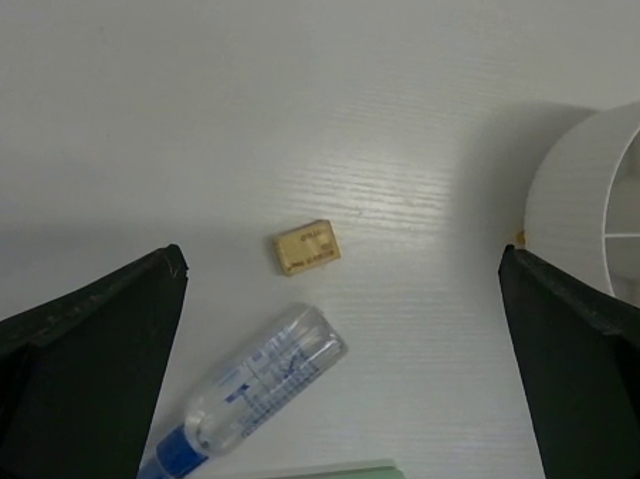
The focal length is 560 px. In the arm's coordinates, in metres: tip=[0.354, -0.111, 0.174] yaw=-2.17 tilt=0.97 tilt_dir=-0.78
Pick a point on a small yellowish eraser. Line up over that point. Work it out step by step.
Small yellowish eraser: pixel (305, 248)
Where the gripper would land: (278, 249)
Gap right in the picture ≈ 0.014 m
Gap up in the picture ≈ 0.000 m
Picture right, in the arm's axes = (cos(yaw), sin(yaw)) = (cos(-2.17), sin(-2.17)) = (-0.564, -0.826)
Picture up, in the arm's axes = (-sin(yaw), cos(yaw)) = (0.826, -0.564)
Move = gap right × picture right + gap up × picture up = 0.014 × (-0.564, -0.826) + 0.000 × (0.826, -0.564) = (-0.008, -0.012) m
Goal = tip + move = (0.354, -0.111) + (-0.008, -0.012) = (0.346, -0.123) m
Distance to move = √((-0.008)² + (-0.012)²) = 0.014 m
Already lined up (within 0.02 m)? 0.014 < 0.02, so yes
